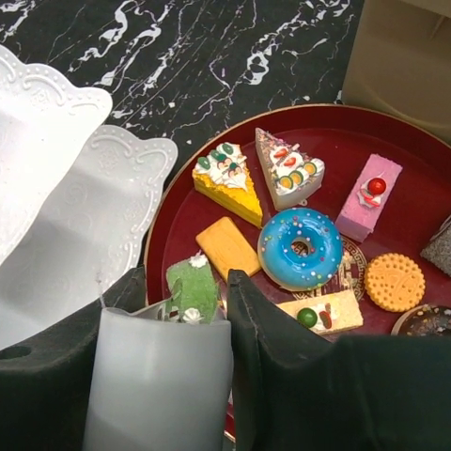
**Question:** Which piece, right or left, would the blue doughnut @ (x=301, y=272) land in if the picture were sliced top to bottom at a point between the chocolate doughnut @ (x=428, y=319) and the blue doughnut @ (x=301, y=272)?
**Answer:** left

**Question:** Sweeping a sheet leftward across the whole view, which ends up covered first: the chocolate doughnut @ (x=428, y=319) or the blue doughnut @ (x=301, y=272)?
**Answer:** the chocolate doughnut

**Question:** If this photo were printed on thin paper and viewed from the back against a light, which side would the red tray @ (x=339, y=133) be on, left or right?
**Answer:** left

